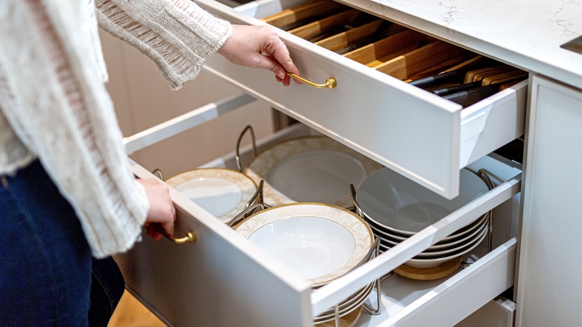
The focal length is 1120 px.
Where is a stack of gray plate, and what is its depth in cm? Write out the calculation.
Location: (418, 213)
Opposite edges: (356, 198), (487, 231)
Size in the image = √((487 - 356)² + (231 - 198)²) = 135 px
True size ≈ 24.3 cm
Depth = focal length · true size / size in the image = 1120 · 24.3 / 135 = 201.6 cm
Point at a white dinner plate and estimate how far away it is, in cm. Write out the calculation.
Location: (310, 239)
Opposite edges: (236, 225), (370, 248)
Size in the image = √((370 - 236)² + (248 - 225)²) = 136 px
True size ≈ 22.9 cm
Depth = focal length · true size / size in the image = 1120 · 22.9 / 136 = 188.6 cm
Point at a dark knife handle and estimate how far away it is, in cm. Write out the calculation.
Location: (472, 95)
Opposite edges: (444, 98), (498, 89)
Size in the image = √((498 - 444)² + (98 - 89)²) = 55 px
True size ≈ 8.4 cm
Depth = focal length · true size / size in the image = 1120 · 8.4 / 55 = 171.1 cm
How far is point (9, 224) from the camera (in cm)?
165.0
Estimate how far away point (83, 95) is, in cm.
141.7
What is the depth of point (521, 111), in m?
1.720
